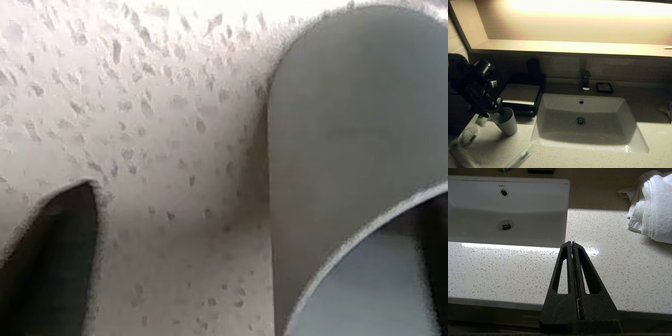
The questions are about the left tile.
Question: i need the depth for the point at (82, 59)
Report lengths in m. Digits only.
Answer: 0.209

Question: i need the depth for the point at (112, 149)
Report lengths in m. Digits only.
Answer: 0.222

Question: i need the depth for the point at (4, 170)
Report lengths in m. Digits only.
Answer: 0.222

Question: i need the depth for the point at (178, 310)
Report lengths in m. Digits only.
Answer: 0.249

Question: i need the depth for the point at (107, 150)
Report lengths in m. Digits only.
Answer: 0.222

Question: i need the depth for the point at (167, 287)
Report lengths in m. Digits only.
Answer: 0.245

